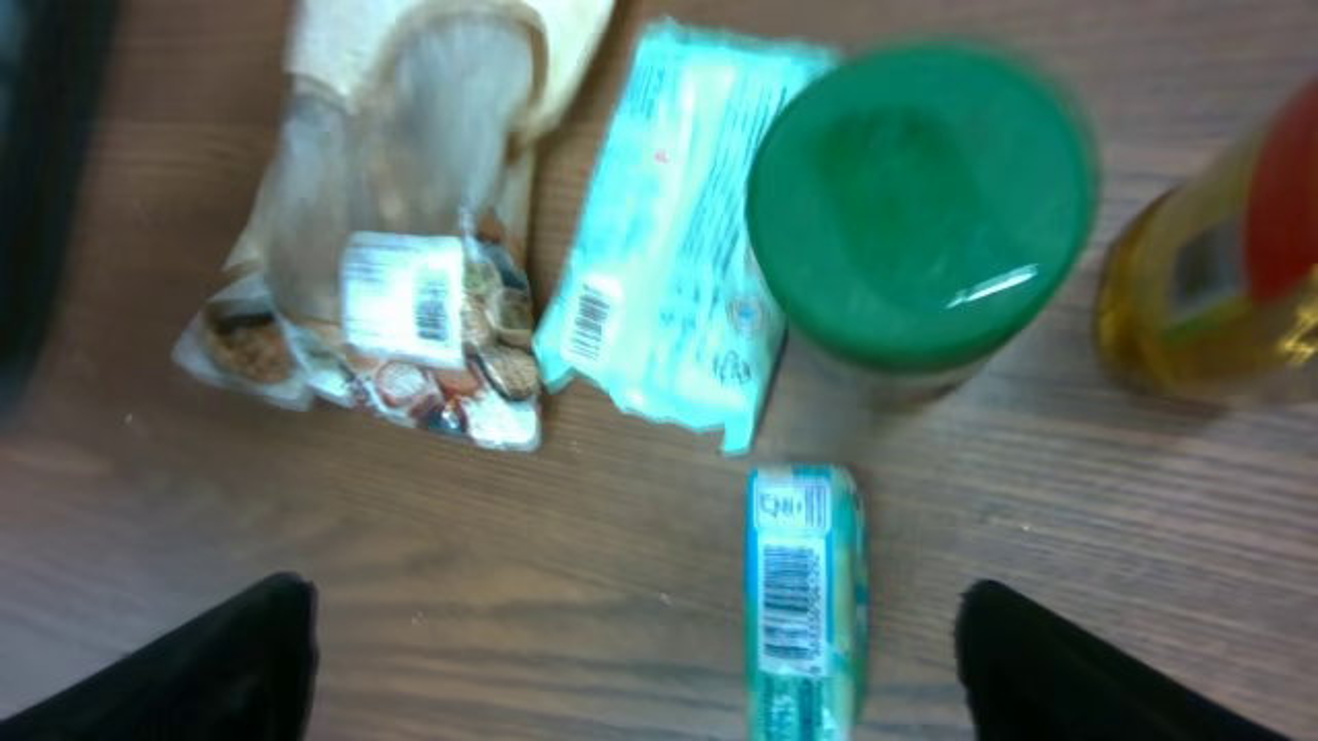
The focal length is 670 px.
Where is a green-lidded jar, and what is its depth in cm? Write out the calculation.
Position in the image: (921, 192)
Edge pixels: (817, 345), (1017, 60)
Size in the image = √((1017 − 817)² + (345 − 60)²) = 348 px
Physical size ≈ 6.6 cm
Depth = focal length × physical size ÷ size in the image = 670 × 6.6 ÷ 348 = 12.7 cm
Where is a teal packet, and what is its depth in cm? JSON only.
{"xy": [662, 326], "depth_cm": 20.6}
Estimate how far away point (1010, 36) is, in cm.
20.7
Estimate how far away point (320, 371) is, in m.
0.244
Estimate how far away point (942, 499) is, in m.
0.198
